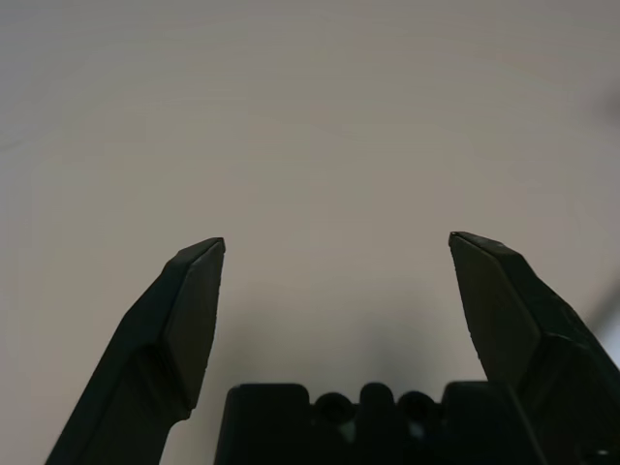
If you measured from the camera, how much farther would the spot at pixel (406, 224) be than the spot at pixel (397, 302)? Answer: Close to 3 centimeters.
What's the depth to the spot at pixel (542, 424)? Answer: Around 8 centimeters.
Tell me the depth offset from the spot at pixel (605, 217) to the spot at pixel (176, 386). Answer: Looks like -15 centimeters.
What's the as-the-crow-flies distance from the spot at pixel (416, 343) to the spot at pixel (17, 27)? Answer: 59 centimeters or so.
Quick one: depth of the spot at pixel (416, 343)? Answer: It's about 20 centimeters away.
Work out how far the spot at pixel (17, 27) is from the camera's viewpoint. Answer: 48 centimeters, roughly.
